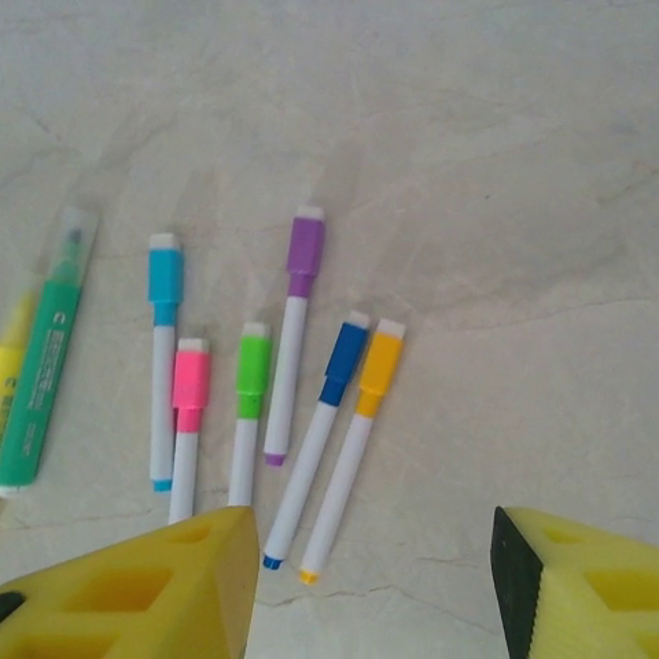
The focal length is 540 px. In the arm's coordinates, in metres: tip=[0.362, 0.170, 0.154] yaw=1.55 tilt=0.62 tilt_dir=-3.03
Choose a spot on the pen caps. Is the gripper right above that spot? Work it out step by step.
Pen caps: at (306, 250)
Spot straight below the gripper: (405, 464)
Error right in the image ≈ -0.041 m
Error up in the image ≈ 0.091 m
Image right, in the arm's axes = (cos(yaw), sin(yaw)) = (cos(1.55), sin(1.55)) = (0.021, 1.000)
Image up, in the arm's axes = (-sin(yaw), cos(yaw)) = (-1.000, 0.021)
Move = error right × image right + error up × image up = -0.041 × (0.021, 1.000) + 0.091 × (-1.000, 0.021) = (-0.092, -0.039) m
Goal = tip + move = (0.362, 0.170) + (-0.092, -0.039) = (0.270, 0.131) m
Length of the move = √((-0.092)² + (-0.039)²) = 0.100 m
Lined up (within 0.02 m)? 0.100 ≥ 0.02, so no
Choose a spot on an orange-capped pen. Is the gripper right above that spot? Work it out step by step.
Orange-capped pen: at (349, 455)
Spot straight below the gripper: (405, 464)
Error right in the image ≈ -0.023 m
Error up in the image ≈ 0.005 m
Image right, in the arm's axes = (cos(yaw), sin(yaw)) = (cos(1.55), sin(1.55)) = (0.021, 1.000)
Image up, in the arm's axes = (-sin(yaw), cos(yaw)) = (-1.000, 0.021)
Move = error right × image right + error up × image up = -0.023 × (0.021, 1.000) + 0.005 × (-1.000, 0.021) = (-0.005, -0.023) m
Goal = tip + move = (0.362, 0.170) + (-0.005, -0.023) = (0.357, 0.147) m
Length of the move = √((-0.005)² + (-0.023)²) = 0.024 m
Lined up (within 0.02 m)? 0.024 ≥ 0.02, so no
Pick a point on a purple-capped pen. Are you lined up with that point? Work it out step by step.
Purple-capped pen: at (288, 345)
Spot straight below the gripper: (405, 464)
Error right in the image ≈ -0.049 m
Error up in the image ≈ 0.050 m
Image right, in the arm's axes = (cos(yaw), sin(yaw)) = (cos(1.55), sin(1.55)) = (0.021, 1.000)
Image up, in the arm's axes = (-sin(yaw), cos(yaw)) = (-1.000, 0.021)
Move = error right × image right + error up × image up = -0.049 × (0.021, 1.000) + 0.050 × (-1.000, 0.021) = (-0.051, -0.048) m
Goal = tip + move = (0.362, 0.170) + (-0.051, -0.048) = (0.311, 0.122) m
Length of the move = √((-0.051)² + (-0.048)²) = 0.070 m
Lined up (within 0.02 m)? 0.070 ≥ 0.02, so no
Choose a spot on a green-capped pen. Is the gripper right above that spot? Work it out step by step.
Green-capped pen: at (247, 413)
Spot straight below the gripper: (405, 464)
Error right in the image ≈ -0.066 m
Error up in the image ≈ 0.022 m
Image right, in the arm's axes = (cos(yaw), sin(yaw)) = (cos(1.55), sin(1.55)) = (0.021, 1.000)
Image up, in the arm's axes = (-sin(yaw), cos(yaw)) = (-1.000, 0.021)
Move = error right × image right + error up × image up = -0.066 × (0.021, 1.000) + 0.022 × (-1.000, 0.021) = (-0.023, -0.066) m
Goal = tip + move = (0.362, 0.170) + (-0.023, -0.066) = (0.339, 0.104) m
Length of the move = √((-0.023)² + (-0.066)²) = 0.070 m
Lined up (within 0.02 m)? 0.070 ≥ 0.02, so no
